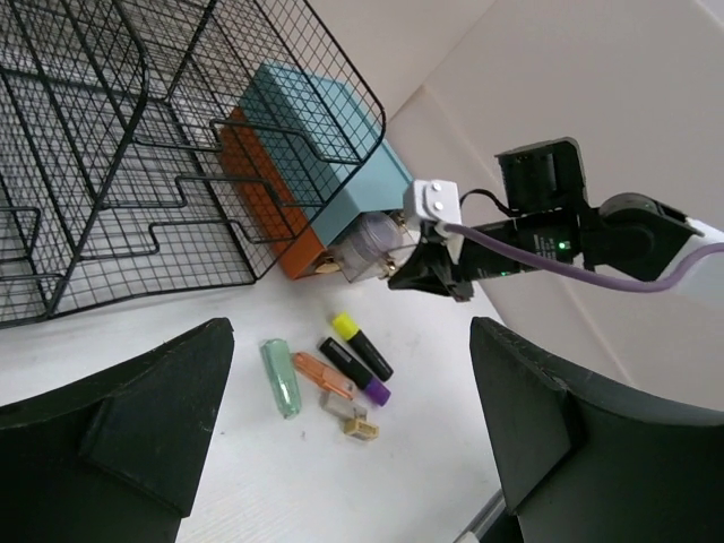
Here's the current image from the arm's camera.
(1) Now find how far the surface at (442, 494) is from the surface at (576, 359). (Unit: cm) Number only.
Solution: 43.2
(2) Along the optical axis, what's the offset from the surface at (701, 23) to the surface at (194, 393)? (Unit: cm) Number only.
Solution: -55.0
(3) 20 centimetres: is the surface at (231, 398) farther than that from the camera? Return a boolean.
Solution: true
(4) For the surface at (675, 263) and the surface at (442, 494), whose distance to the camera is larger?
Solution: surface at (442, 494)
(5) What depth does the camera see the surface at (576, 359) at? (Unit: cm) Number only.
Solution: 82.4
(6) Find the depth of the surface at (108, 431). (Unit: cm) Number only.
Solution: 7.8
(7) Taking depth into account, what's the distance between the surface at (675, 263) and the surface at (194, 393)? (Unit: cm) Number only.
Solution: 39.6
